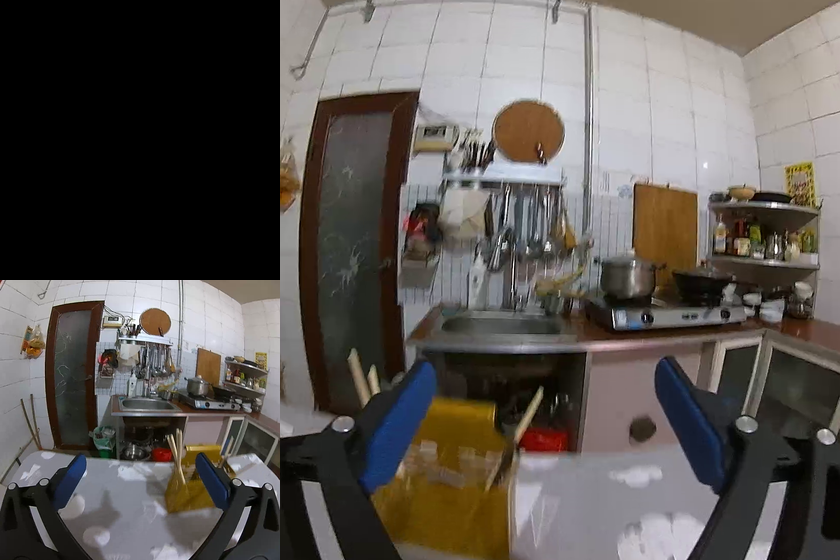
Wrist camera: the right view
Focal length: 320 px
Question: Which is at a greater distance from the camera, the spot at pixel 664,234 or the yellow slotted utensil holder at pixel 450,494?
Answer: The spot at pixel 664,234

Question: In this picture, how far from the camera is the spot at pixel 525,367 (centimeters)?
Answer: 110.5 cm

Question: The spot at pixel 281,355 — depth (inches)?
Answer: 50.6 in

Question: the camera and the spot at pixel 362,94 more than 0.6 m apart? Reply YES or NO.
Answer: YES

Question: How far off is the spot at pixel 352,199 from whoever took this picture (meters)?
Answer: 1.340 m

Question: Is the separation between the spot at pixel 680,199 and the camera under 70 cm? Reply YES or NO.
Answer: NO

